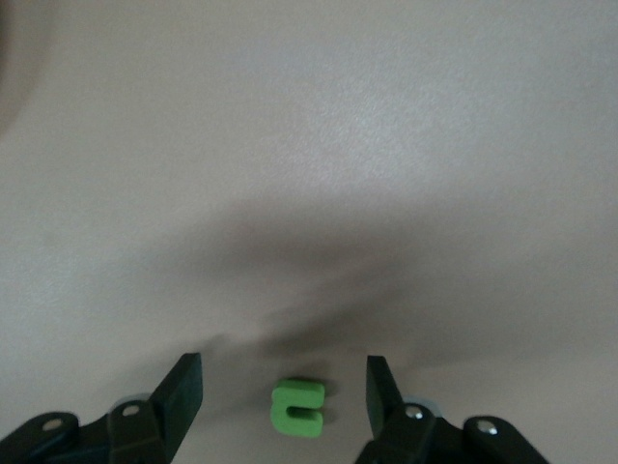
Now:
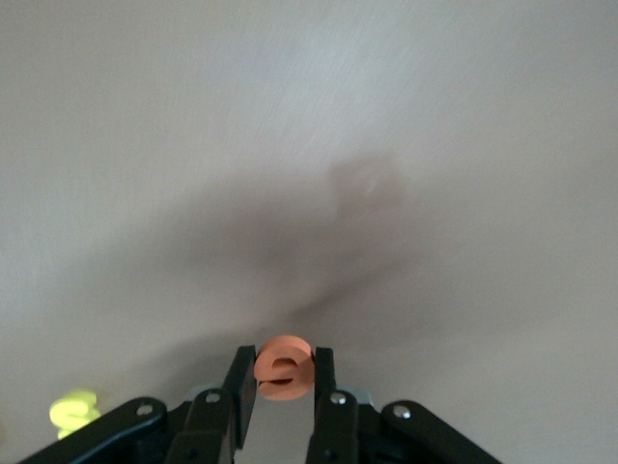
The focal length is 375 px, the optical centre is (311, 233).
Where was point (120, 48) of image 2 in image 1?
[205, 293]
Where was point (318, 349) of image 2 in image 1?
on the gripper
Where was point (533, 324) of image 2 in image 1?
out of view
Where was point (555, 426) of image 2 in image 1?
out of view
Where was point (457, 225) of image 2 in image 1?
out of view
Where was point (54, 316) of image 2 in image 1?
out of view
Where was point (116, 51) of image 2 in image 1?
[201, 294]
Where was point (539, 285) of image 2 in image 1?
out of view
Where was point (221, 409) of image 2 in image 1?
on the gripper
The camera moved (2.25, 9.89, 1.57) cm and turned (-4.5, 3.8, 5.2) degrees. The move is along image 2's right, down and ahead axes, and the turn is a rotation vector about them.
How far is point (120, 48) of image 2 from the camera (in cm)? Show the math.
In image 1: (205, 293)
Lens distortion: small
Without the rotation = (205, 293) rotated by (4.5, -3.8, -5.2) degrees = (184, 275)
Shift in y = 275 - 48 = 227 px
Pixels from centre = 275 - 233 = 42 px
Depth = (focal length * move down - pixels from centre * move ahead) / shift = (375 * 9.89 - 42 * 1.57) / 227 = (3708.75 - 65.94) / 227 = 3642.81 / 227 = 16.0 cm
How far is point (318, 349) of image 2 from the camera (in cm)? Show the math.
In image 1: it moves with the camera, so can't triangulate
Estimated depth ~ 15.4 cm
